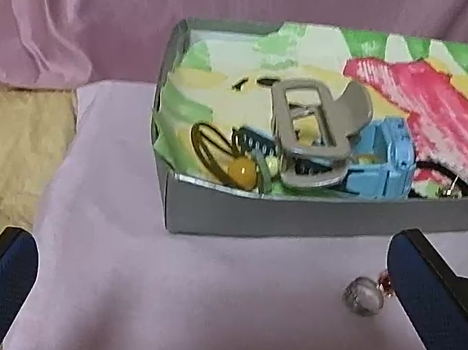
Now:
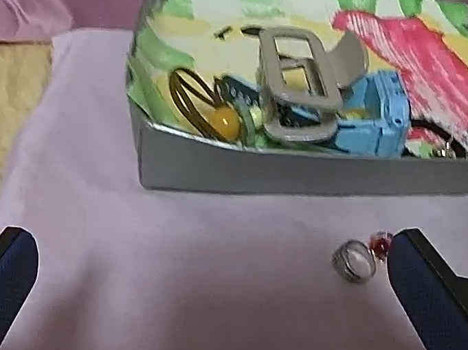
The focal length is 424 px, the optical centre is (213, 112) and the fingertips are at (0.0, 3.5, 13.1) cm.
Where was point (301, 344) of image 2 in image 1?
out of view
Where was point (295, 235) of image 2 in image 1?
[308, 273]
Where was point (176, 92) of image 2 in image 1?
[198, 145]
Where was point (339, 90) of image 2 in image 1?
[347, 138]
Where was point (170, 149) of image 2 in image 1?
[193, 197]
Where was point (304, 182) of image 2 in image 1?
[316, 226]
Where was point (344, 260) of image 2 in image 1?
[354, 295]
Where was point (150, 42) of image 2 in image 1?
[171, 96]
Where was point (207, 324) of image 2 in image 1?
out of view
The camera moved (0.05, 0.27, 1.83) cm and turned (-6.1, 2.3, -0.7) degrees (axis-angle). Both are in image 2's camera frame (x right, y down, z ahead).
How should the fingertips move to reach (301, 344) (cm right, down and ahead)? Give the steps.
Same point in image 1: out of view, so can't triangulate
Depth ≈ 13.9 cm
Right of the camera ≈ 3.3 cm
Down from the camera ≈ 8.7 cm
Offset = (right, down, depth) - fingertips = (3.3, 8.7, 13.9) - (0.0, 3.5, 13.1) = (3.3, 5.2, 0.8) cm
Between the fingers? no
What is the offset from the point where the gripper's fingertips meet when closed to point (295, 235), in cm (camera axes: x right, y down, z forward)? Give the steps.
Same point in image 1: (308, 273)
Lens distortion: too large to triangulate
Depth ≈ 18.3 cm
Right of the camera ≈ 3.7 cm
Down from the camera ≈ 5.5 cm
Offset = (right, down, depth) - fingertips = (3.7, 5.5, 18.3) - (0.0, 3.5, 13.1) = (3.7, 2.0, 5.2) cm
Between the fingers? no
